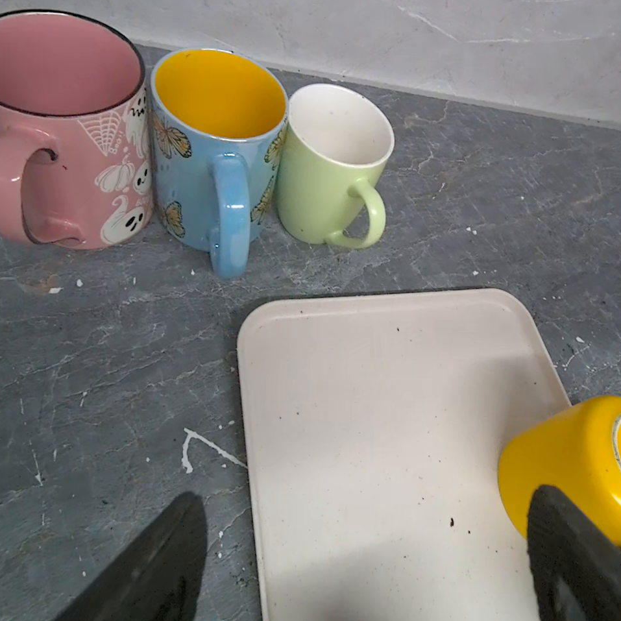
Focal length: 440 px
**If the image were flipped top-to-bottom, would the pale green mug at (341, 138) lie to the right or left of the yellow mug at (605, 451)?**
left

**If someone meant to list the blue butterfly mug at (220, 100) and the yellow mug at (605, 451) from right to left but mistakenly went left to right, which would they name first, the yellow mug at (605, 451) or the blue butterfly mug at (220, 100)?**
the blue butterfly mug

